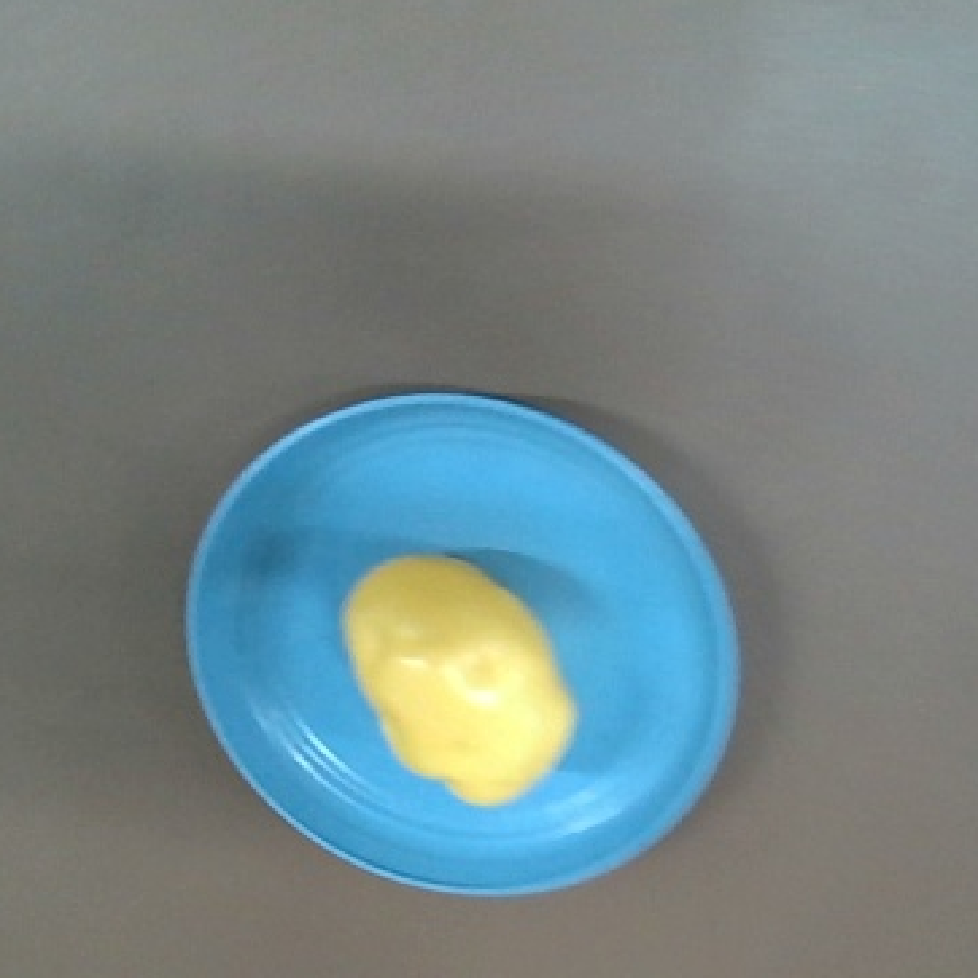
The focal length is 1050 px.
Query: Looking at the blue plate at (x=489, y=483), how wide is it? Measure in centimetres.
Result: 20.0
